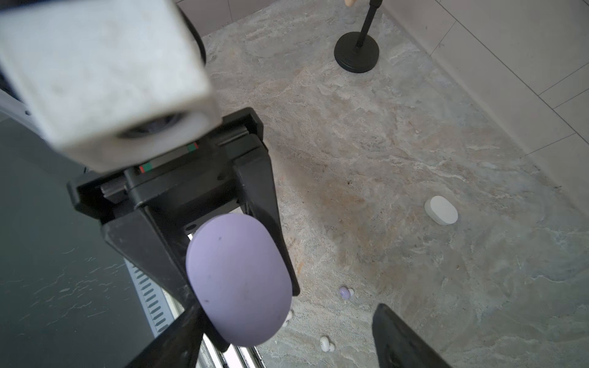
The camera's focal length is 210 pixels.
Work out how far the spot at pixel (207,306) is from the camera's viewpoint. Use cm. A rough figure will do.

The spot at pixel (207,306) sits about 9 centimeters away.

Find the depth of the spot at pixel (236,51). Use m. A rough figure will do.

I'd estimate 0.54 meters.

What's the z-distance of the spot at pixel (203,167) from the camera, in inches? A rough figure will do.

The camera is 4 inches from the spot at pixel (203,167).

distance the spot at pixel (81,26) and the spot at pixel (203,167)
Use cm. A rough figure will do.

That's roughly 7 centimeters.

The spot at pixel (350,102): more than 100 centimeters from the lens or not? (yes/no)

no

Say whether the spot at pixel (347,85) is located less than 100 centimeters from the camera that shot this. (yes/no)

yes

